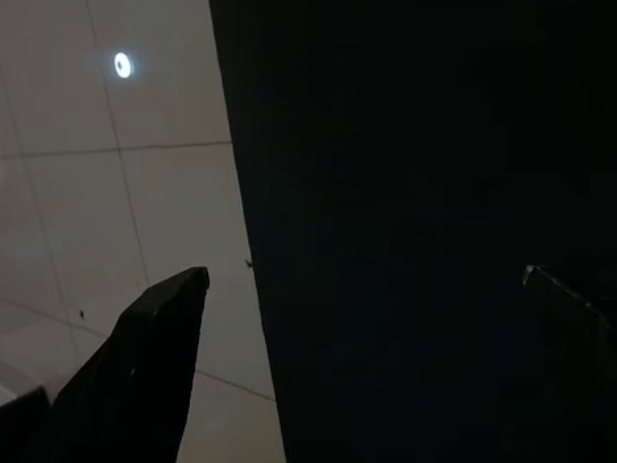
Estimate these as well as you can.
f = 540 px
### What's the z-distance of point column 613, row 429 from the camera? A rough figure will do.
The depth is 71mm.

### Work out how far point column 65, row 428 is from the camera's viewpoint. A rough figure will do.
Around 68mm.

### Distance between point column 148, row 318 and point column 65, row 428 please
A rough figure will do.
It comes to 18mm.

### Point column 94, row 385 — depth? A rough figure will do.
73mm.

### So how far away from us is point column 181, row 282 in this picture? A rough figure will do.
The camera is 93mm from point column 181, row 282.

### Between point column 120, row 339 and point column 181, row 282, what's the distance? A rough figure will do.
About 17mm, straight-line.

